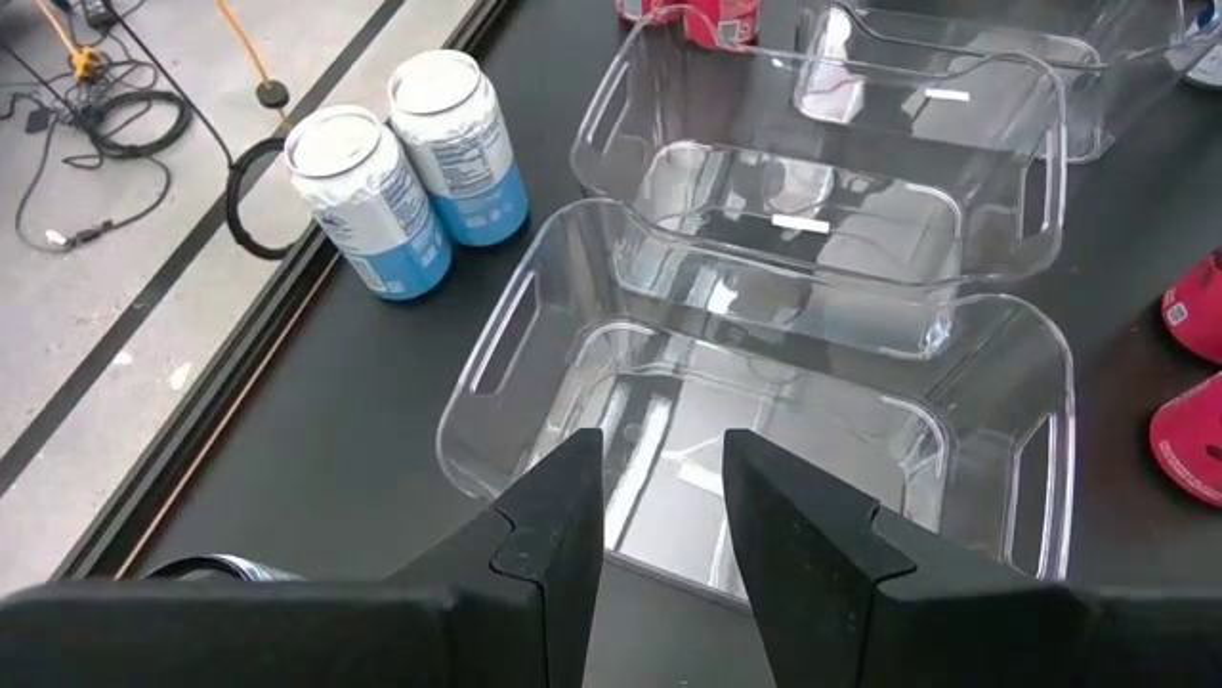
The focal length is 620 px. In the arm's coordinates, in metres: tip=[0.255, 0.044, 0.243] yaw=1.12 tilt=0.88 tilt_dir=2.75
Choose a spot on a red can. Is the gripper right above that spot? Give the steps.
Red can: pixel (1190, 323)
Where the gripper would land: (668, 628)
Error right in the picture ≈ 0.314 m
Error up in the picture ≈ 0.159 m
Picture right, in the arm's axes = (cos(yaw), sin(yaw)) = (cos(1.12), sin(1.12)) = (0.436, 0.900)
Picture up, in the arm's axes = (-sin(yaw), cos(yaw)) = (-0.900, 0.436)
Move = error right × picture right + error up × picture up = 0.314 × (0.436, 0.900) + 0.159 × (-0.900, 0.436) = (-0.006, 0.352) m
Target = tip + move = (0.255, 0.044) + (-0.006, 0.352) = (0.249, 0.396) m
Length of the move = √((-0.006)² + 0.352²) = 0.352 m
Lined up (within 0.02 m)? 0.352 ≥ 0.02, so no
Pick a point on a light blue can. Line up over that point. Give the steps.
Light blue can: pixel (447, 121)
Where the gripper would land: (668, 628)
Error right in the picture ≈ -0.116 m
Error up in the picture ≈ 0.254 m
Picture right, in the arm's axes = (cos(yaw), sin(yaw)) = (cos(1.12), sin(1.12)) = (0.436, 0.900)
Picture up, in the arm's axes = (-sin(yaw), cos(yaw)) = (-0.900, 0.436)
Move = error right × picture right + error up × picture up = -0.116 × (0.436, 0.900) + 0.254 × (-0.900, 0.436) = (-0.279, 0.006) m
Target = tip + move = (0.255, 0.044) + (-0.279, 0.006) = (-0.024, 0.050) m
Length of the move = √((-0.279)² + 0.006²) = 0.279 m
Lined up to begin with (within 0.02 m)? 0.279 ≥ 0.02, so no
